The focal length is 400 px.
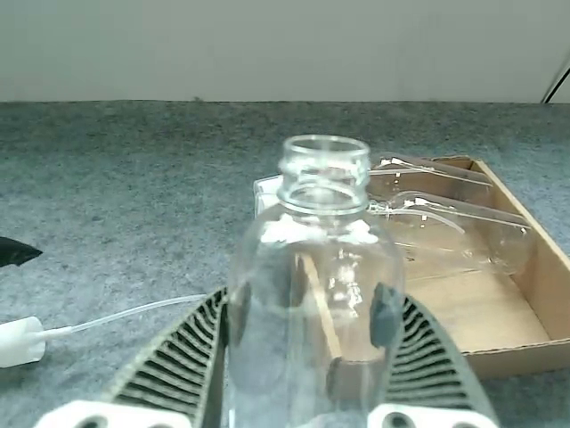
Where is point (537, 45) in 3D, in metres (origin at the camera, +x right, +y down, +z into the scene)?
(0.269, -0.188, 0.447)

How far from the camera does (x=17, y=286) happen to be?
0.256 metres

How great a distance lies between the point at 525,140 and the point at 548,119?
71mm

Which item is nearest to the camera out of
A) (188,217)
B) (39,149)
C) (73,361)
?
(73,361)

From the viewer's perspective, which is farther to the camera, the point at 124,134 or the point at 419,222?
the point at 124,134

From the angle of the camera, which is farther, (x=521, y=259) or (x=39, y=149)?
(x=39, y=149)

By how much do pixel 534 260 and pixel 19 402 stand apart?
303 millimetres

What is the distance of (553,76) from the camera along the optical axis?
47.5 cm

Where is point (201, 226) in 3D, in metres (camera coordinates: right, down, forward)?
(-0.073, 0.009, 0.310)

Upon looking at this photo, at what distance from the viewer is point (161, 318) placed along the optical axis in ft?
0.804

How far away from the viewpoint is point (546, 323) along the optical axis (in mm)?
247

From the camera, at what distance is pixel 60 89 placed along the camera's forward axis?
434mm

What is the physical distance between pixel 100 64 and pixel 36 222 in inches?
7.95

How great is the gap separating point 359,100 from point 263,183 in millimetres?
267

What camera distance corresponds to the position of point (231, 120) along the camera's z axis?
1.417 ft

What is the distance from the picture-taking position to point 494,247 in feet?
0.883

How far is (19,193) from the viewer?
32.5cm
